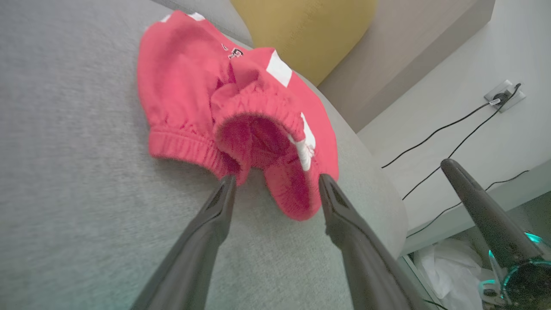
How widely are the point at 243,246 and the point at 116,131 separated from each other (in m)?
0.12

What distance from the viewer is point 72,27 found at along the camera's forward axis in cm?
15.9

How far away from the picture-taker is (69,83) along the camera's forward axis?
5.08 inches

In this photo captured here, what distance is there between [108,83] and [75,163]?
7.4 centimetres

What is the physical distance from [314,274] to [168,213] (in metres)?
0.15

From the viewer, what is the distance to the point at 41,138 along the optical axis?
103mm

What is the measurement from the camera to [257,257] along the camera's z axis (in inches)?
6.40

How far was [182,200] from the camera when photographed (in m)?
0.14

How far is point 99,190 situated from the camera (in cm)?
10.9

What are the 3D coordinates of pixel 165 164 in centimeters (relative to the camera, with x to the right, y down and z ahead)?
(-7.5, 0.0, 14.3)

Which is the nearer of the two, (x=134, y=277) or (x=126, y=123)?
(x=134, y=277)

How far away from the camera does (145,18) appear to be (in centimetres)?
24.5

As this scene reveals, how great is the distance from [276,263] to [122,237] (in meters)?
0.11

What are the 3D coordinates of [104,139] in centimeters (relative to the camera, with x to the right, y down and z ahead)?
(-10.4, -1.5, 12.5)

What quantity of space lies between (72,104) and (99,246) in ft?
0.29

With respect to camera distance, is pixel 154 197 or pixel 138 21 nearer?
pixel 154 197

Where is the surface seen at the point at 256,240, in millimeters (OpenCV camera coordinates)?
(-16, 61, 170)

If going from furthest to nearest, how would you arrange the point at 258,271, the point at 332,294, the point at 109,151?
the point at 332,294, the point at 258,271, the point at 109,151

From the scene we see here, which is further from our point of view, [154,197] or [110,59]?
[110,59]

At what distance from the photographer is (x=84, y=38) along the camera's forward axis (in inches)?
6.27

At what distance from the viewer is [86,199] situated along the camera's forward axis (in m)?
0.10

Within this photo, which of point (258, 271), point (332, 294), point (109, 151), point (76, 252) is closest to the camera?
point (76, 252)

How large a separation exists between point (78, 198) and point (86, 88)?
8.1 cm
